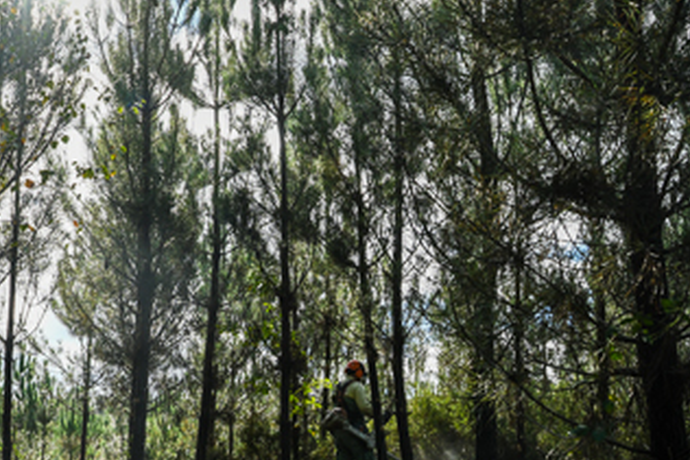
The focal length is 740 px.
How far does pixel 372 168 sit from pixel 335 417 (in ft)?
11.7

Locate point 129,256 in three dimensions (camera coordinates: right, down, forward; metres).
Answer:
(-3.63, 0.44, 12.08)

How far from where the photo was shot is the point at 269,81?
463 inches

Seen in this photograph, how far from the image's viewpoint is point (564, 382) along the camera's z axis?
4781mm

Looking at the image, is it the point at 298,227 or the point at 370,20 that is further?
the point at 298,227

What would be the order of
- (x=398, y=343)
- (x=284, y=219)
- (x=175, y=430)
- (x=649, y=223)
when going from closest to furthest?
(x=649, y=223) → (x=398, y=343) → (x=284, y=219) → (x=175, y=430)

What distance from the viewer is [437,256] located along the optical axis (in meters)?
4.81

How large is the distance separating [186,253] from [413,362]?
479cm

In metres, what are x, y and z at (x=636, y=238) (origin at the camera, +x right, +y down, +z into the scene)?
(1.71, 0.06, 4.59)

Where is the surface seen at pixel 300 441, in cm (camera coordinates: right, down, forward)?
(-83, 381, 1302)

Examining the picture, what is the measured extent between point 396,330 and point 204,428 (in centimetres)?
506

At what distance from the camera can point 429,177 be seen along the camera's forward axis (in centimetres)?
497

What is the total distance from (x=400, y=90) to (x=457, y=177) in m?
0.94

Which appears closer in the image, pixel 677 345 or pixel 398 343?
pixel 677 345

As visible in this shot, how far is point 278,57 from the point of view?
11.7 m

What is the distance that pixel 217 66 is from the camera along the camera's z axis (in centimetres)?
1259

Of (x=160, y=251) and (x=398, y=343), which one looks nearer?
(x=398, y=343)

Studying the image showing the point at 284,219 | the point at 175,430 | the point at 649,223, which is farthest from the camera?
the point at 175,430

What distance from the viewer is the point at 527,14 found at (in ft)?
15.0

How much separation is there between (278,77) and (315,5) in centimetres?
127

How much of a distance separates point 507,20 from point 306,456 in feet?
33.1

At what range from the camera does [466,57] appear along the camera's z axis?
5.20 m

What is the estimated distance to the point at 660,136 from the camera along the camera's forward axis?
4.43 m
